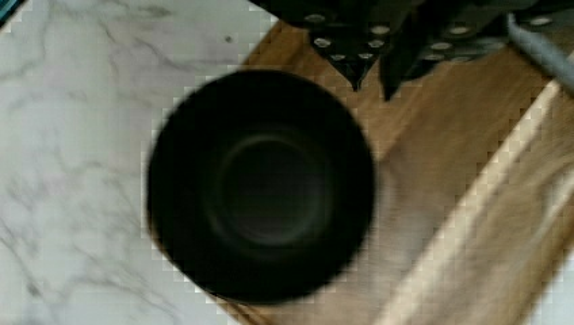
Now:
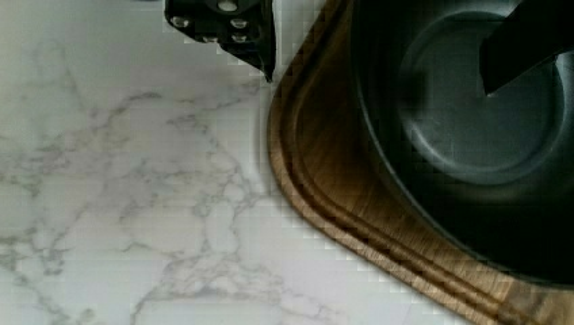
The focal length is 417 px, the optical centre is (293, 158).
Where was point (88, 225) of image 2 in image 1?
[50, 230]
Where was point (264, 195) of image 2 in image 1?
[143, 229]
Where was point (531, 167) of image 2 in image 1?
[292, 237]
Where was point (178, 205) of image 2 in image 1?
[96, 227]
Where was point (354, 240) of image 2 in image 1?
hidden
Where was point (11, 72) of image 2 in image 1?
[31, 142]
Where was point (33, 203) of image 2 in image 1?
[26, 213]
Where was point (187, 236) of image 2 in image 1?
[97, 245]
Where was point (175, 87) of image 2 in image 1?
[110, 161]
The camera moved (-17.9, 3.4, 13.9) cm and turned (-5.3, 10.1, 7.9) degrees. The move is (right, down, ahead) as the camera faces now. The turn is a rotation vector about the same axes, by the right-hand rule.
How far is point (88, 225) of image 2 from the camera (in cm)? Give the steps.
Same point in image 1: (50, 230)
Lens distortion: small
Without the rotation = (50, 230) rotated by (5.3, -10.1, -7.9) degrees = (-44, 239)
Disparity in x = -44 - 88 = -132 px
Pixels from centre = -44 - 293 = -337 px
Depth = (focal length * move right - pixels from centre * move ahead) / disparity = (417 * (-17.9) - (-337) * 13.9) / (-132) = (-7464.3 - (-4684.3)) / (-132) = -2780 / (-132) = 21.1 cm
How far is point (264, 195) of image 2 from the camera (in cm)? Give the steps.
Same point in image 1: (143, 229)
Lens distortion: small
Without the rotation = (143, 229) rotated by (5.3, -10.1, -7.9) degrees = (66, 220)
Disparity in x = 66 - 264 = -198 px
Pixels from centre = 66 - 293 = -227 px
Depth = (focal length * move right - pixels from centre * move ahead) / disparity = (417 * (-17.9) - (-227) * 13.9) / (-198) = (-7464.3 - (-3155.3)) / (-198) = -4309 / (-198) = 21.8 cm
